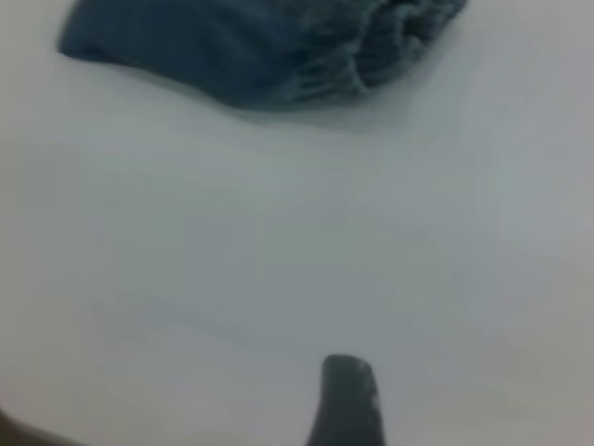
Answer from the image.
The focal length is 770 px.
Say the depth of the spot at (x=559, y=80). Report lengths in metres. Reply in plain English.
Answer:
The spot at (x=559, y=80) lies at roughly 0.569 m from the camera.
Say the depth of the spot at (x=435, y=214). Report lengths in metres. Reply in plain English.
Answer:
The spot at (x=435, y=214) lies at roughly 0.504 m from the camera.
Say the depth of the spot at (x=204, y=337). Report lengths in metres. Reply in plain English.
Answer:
The spot at (x=204, y=337) lies at roughly 0.453 m from the camera.
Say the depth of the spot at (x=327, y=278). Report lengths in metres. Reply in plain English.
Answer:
The spot at (x=327, y=278) lies at roughly 0.476 m from the camera.
